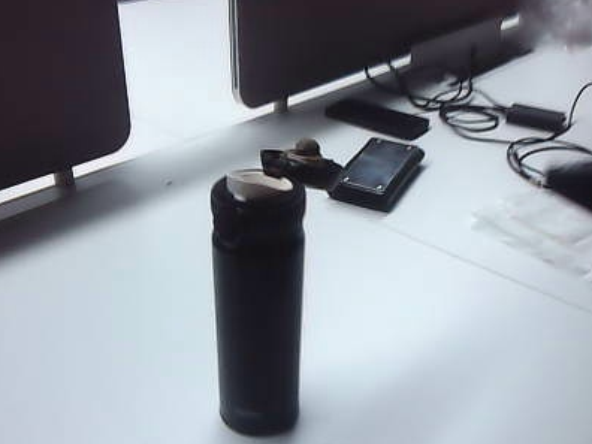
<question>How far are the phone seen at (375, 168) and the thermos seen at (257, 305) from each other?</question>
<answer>The phone seen at (375, 168) and the thermos seen at (257, 305) sit about 47.5 centimeters from each other.</answer>
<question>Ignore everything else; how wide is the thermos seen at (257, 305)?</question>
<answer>The real width of the thermos seen at (257, 305) is roughly 6.0 centimeters.</answer>
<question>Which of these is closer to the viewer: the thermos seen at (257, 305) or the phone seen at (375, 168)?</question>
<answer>For the thermos seen at (257, 305) versus the phone seen at (375, 168), closer to the camera is the thermos.</answer>
